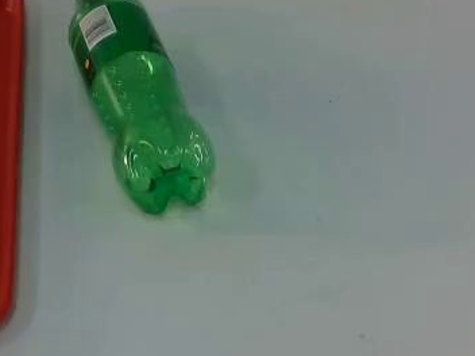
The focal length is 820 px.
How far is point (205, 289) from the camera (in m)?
0.479
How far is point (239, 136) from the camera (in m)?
0.561
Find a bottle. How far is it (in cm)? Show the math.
Location: (162, 157)
Endpoints: (94, 104), (173, 66)
Apparent span = √((173 - 94)² + (104 - 66)²) = 88 px
True span ≈ 5.7 cm
Distance from the camera = focal length × true span / apparent span = 820 × 5.7 / 88 = 53.1 cm
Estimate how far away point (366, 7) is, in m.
0.649
